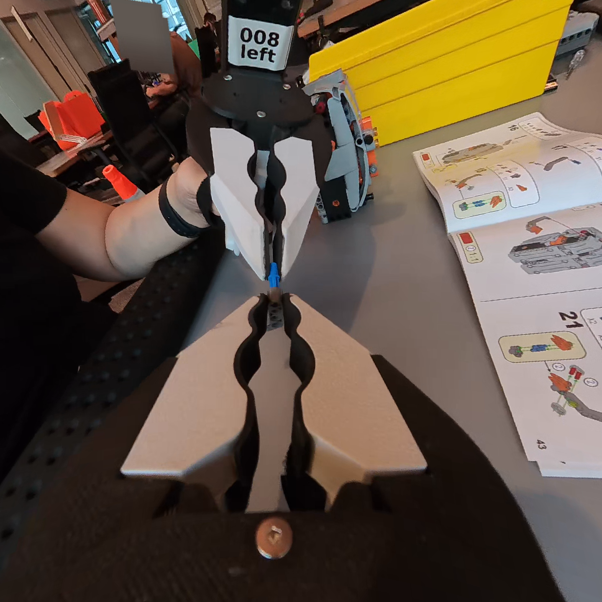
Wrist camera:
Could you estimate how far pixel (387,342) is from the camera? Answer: 213 millimeters
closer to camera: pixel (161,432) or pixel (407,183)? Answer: pixel (161,432)
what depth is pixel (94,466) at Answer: 59 millimeters
